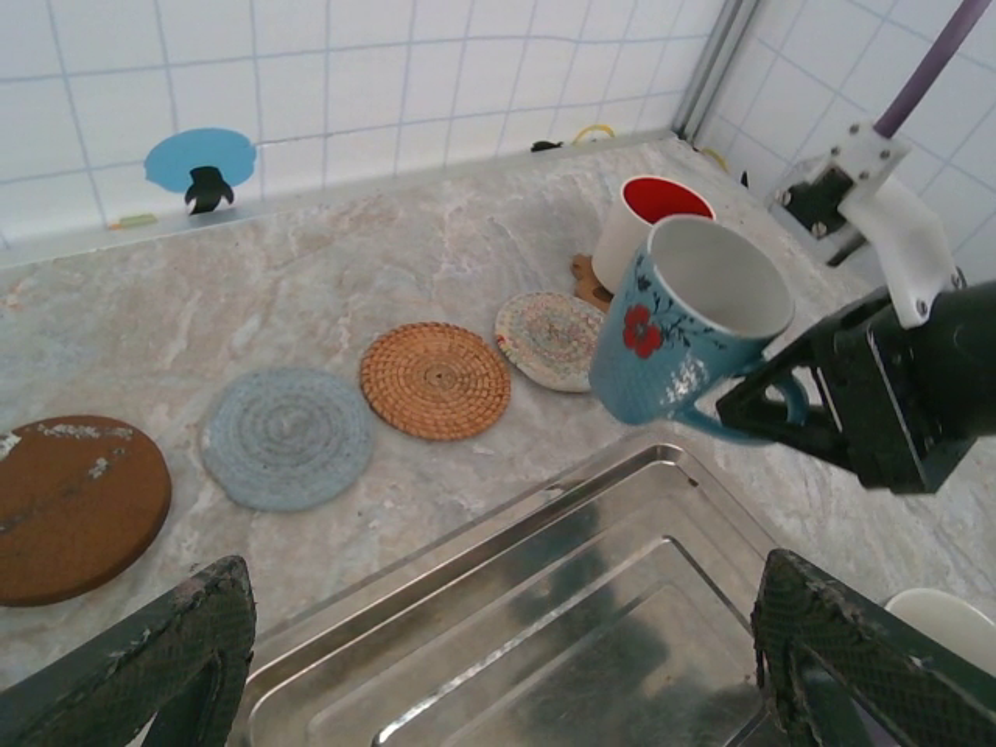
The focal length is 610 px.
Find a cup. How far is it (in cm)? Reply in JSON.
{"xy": [687, 326], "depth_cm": 27.9}
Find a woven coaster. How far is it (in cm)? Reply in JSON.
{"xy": [551, 340], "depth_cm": 48.8}
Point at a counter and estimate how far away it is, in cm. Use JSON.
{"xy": [312, 294], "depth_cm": 47.6}
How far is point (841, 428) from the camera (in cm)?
24.9
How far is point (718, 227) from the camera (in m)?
0.33
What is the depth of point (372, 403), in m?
0.41
